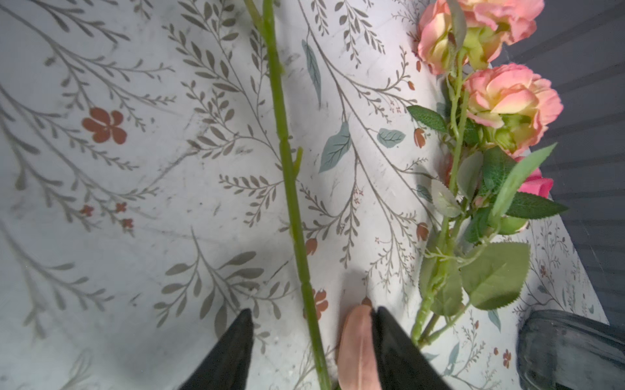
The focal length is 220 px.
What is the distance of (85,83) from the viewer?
8.9cm

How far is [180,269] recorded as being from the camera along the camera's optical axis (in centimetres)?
9.8

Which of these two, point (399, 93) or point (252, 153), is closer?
point (252, 153)

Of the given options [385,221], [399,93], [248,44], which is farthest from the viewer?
[399,93]

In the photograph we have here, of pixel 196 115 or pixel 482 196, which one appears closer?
pixel 196 115

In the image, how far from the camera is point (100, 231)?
86 mm

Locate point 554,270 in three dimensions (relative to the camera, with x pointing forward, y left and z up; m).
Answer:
(0.296, -0.329, -0.096)

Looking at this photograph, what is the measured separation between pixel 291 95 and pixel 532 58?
1.094ft

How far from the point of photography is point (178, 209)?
100 millimetres

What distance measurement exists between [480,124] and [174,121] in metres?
0.22

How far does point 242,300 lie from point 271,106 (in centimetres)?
9.9

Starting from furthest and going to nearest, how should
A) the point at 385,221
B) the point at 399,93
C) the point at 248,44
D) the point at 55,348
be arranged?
1. the point at 399,93
2. the point at 385,221
3. the point at 248,44
4. the point at 55,348

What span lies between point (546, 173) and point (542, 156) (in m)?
0.31

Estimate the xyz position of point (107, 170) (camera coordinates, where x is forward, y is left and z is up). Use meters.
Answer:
(0.089, 0.084, 0.009)

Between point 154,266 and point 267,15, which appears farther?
point 267,15

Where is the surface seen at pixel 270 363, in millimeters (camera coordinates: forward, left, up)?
(112, 22, -81)

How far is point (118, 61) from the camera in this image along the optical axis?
94 mm

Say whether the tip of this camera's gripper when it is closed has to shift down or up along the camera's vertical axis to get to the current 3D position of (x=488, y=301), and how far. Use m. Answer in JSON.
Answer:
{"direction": "down", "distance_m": 0.025}

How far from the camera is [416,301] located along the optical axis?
166 millimetres

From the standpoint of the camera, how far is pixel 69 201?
83mm

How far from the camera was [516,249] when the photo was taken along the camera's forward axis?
7.03 inches

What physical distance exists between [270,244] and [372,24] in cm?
17.4

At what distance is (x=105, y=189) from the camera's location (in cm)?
8.8

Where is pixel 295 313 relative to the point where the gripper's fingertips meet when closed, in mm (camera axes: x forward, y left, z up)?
(25, 10, -11)

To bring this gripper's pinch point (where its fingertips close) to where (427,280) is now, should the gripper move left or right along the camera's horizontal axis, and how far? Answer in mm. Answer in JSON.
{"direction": "right", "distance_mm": 85}

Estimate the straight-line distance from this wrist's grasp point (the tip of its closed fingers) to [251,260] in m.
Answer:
0.04
